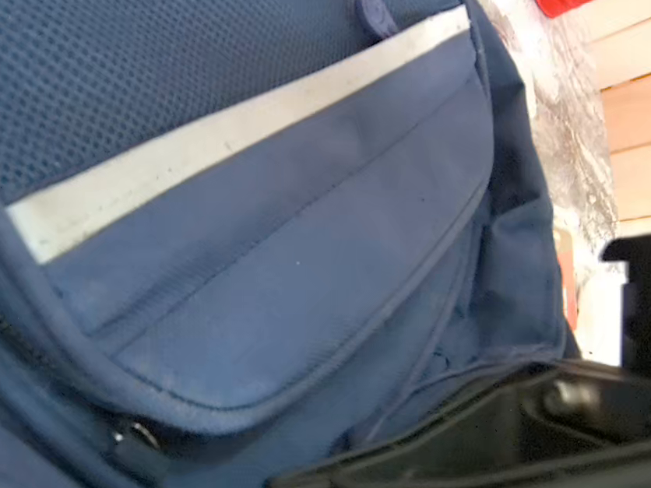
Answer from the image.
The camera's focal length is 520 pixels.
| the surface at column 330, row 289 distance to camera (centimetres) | 12 |
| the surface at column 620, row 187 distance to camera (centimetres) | 68 |
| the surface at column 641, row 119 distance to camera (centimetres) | 66 |
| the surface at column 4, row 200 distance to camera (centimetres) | 6 |
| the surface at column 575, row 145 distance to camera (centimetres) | 53 |
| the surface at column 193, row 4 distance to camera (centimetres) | 11 |
